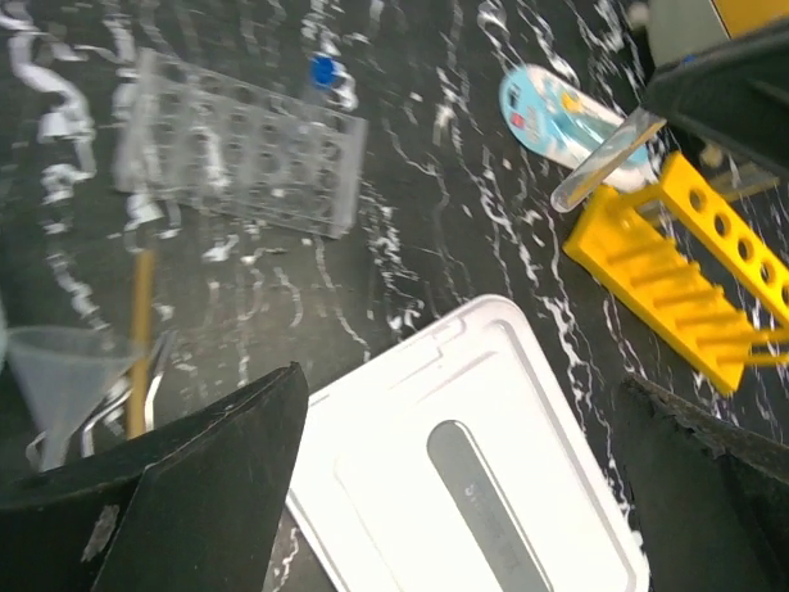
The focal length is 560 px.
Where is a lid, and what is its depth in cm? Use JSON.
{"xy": [449, 501], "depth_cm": 38.4}
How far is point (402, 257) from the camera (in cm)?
40.5
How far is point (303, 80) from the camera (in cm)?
38.5
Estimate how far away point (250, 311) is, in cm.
35.1
